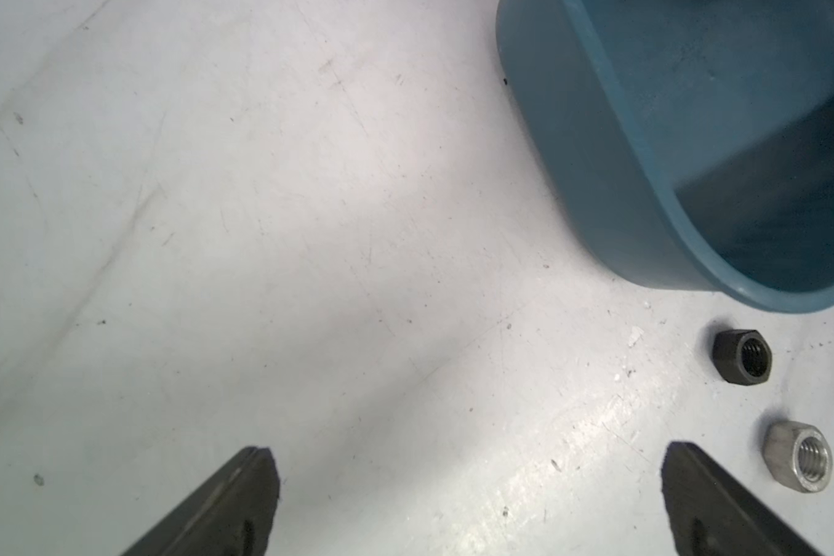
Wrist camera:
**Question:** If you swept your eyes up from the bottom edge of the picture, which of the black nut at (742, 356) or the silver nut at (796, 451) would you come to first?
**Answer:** the silver nut

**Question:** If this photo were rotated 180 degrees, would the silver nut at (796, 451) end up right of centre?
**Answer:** no

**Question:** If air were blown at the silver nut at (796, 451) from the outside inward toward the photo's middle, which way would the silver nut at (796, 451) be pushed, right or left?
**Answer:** left

